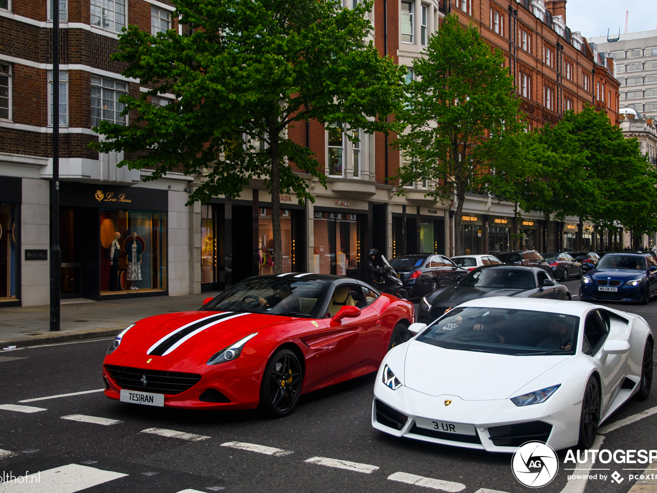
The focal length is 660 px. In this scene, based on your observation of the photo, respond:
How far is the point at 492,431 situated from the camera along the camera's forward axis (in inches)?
190

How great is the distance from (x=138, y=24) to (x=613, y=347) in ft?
64.7

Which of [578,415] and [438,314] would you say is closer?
[578,415]

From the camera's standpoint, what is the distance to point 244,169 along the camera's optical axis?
20708 millimetres

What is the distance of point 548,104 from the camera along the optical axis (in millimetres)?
60552

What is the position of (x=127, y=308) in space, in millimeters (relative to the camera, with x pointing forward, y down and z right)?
(18537, 1751, -5676)

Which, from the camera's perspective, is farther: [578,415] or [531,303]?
[531,303]

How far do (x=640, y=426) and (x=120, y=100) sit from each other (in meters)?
14.2

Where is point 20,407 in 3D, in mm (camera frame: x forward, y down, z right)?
(6664, 1643, -3139)

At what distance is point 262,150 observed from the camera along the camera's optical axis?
20.0 metres

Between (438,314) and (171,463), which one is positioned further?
(438,314)

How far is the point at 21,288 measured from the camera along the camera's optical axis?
1844cm

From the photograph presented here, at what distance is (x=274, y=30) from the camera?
17908mm

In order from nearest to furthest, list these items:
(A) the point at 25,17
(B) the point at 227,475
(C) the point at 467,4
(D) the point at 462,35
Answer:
1. (B) the point at 227,475
2. (A) the point at 25,17
3. (D) the point at 462,35
4. (C) the point at 467,4

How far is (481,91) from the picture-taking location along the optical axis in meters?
30.0

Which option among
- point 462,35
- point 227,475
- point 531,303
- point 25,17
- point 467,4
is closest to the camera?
point 227,475

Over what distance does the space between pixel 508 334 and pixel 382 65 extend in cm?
1285

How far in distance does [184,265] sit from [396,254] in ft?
51.6

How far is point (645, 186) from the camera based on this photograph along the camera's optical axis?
2040 inches

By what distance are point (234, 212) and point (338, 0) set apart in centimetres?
1004

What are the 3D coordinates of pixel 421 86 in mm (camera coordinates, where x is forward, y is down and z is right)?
(31156, -7553, 4404)

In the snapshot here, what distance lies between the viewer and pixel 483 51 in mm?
30403

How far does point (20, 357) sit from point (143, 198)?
1226 cm
